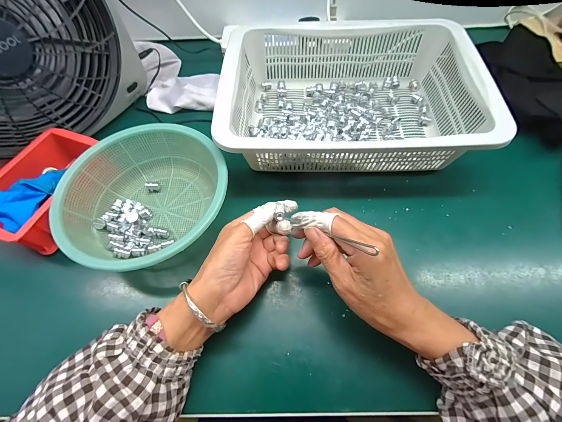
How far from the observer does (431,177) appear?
36.7 centimetres

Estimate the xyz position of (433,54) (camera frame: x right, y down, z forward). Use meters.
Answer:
(0.230, -0.236, 0.404)

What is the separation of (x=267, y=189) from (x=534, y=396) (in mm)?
318

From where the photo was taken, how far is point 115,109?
0.439 metres

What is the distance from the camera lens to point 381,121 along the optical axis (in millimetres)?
403

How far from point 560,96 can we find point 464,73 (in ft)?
0.510

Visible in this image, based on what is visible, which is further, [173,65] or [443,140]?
[173,65]

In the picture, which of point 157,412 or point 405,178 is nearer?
point 157,412

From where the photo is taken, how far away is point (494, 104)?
0.304 m

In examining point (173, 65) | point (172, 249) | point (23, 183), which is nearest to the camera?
point (172, 249)

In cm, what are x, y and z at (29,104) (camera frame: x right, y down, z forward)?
(-32.4, -13.8, 34.4)

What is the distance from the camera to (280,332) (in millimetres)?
276

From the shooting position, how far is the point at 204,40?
20.99 inches

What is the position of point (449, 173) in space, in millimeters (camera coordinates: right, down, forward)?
(234, -52, 370)

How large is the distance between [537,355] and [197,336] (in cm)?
28.0

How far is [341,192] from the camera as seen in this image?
36.0cm

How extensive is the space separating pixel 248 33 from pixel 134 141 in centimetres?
22.7

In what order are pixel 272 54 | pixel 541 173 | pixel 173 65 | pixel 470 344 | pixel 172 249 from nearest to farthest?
pixel 470 344
pixel 172 249
pixel 541 173
pixel 272 54
pixel 173 65

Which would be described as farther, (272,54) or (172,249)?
(272,54)

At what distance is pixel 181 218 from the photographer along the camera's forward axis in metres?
0.350

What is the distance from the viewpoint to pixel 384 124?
40.2 cm

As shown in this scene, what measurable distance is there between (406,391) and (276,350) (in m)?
0.125

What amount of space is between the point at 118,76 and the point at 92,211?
22.4cm
